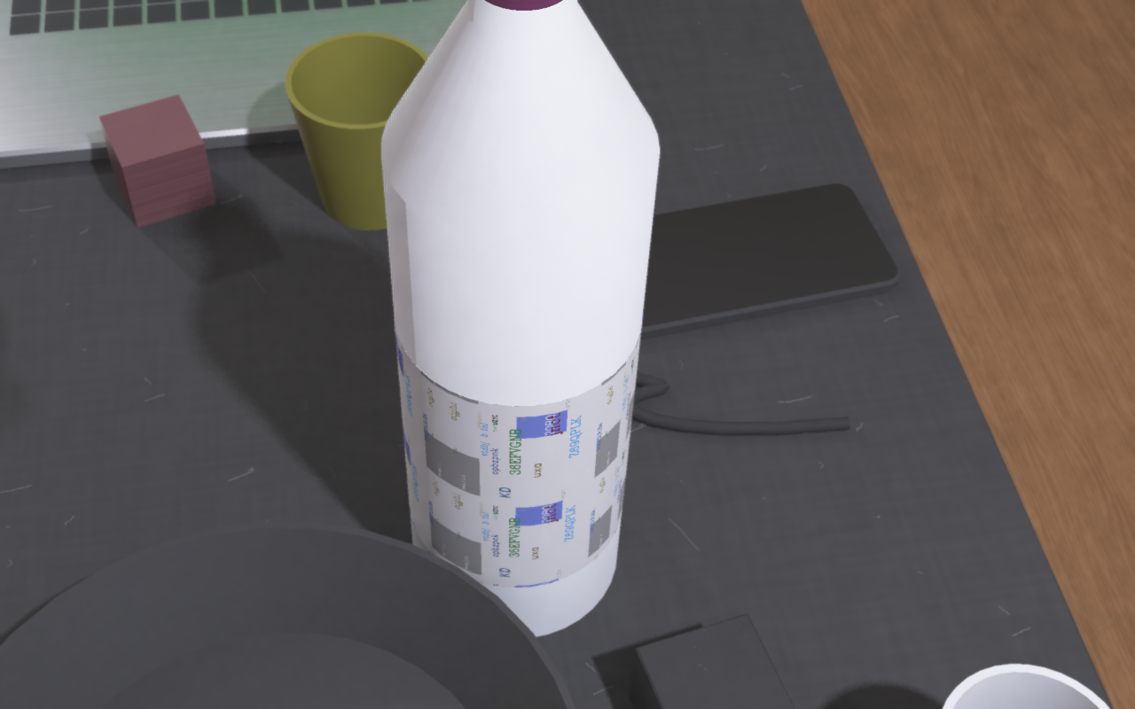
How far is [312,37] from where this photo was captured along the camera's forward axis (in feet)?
2.814

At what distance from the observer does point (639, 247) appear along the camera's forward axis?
482 mm

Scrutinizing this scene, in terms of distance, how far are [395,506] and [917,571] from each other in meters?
0.230

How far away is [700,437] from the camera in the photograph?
696mm

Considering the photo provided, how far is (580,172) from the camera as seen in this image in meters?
0.444

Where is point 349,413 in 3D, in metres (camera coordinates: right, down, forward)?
(-0.101, 0.027, 0.698)

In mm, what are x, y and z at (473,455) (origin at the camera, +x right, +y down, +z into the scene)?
(-33, 36, 532)

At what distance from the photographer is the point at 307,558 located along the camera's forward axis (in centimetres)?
60.7

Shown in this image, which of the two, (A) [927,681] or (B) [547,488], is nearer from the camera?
(B) [547,488]

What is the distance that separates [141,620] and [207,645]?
0.030 metres

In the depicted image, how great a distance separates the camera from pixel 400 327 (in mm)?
516

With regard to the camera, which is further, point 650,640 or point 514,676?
point 650,640

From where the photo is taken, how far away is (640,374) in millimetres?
711

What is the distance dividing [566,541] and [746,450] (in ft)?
0.472

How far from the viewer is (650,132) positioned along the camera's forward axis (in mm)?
472

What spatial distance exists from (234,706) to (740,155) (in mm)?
405

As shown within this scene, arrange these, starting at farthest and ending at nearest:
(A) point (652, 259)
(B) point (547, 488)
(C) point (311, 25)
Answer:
(C) point (311, 25)
(A) point (652, 259)
(B) point (547, 488)
